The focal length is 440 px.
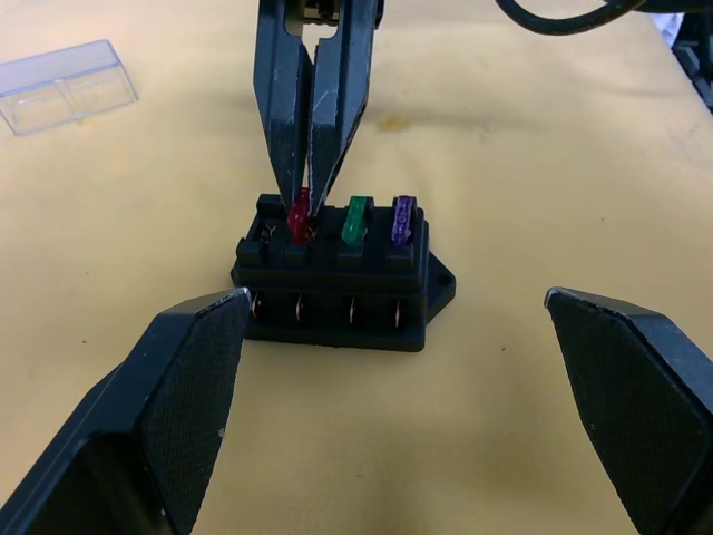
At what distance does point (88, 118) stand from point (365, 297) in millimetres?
194

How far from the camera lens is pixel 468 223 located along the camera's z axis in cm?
18.1

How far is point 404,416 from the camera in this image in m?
0.13

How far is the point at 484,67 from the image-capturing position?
10.09 inches

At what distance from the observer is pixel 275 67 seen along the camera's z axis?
12.8cm

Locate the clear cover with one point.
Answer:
(67, 85)

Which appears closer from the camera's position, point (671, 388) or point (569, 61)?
point (671, 388)

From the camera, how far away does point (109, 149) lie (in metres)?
0.22

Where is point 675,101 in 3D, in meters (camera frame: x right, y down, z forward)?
(0.172, -0.089, 0.233)

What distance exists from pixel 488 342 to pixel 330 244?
6.2cm

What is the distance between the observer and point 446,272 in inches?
6.11

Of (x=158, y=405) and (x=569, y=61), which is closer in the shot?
(x=158, y=405)

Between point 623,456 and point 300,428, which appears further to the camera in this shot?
point 300,428

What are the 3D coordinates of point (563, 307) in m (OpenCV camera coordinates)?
(0.045, 0.009, 0.096)

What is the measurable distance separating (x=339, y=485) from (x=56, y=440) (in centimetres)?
7.9

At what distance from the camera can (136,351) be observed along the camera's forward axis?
6.6 centimetres

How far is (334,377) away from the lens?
14.1 centimetres

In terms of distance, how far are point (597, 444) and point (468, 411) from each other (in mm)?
50
